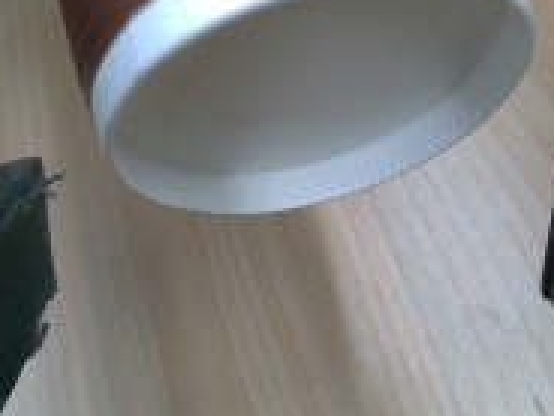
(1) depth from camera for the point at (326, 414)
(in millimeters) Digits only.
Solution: 177
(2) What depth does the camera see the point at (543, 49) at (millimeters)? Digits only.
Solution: 222
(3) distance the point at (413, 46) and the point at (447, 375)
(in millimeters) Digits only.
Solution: 114
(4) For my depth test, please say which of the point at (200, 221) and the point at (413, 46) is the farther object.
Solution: point at (200, 221)
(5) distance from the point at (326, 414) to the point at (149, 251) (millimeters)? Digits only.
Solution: 71
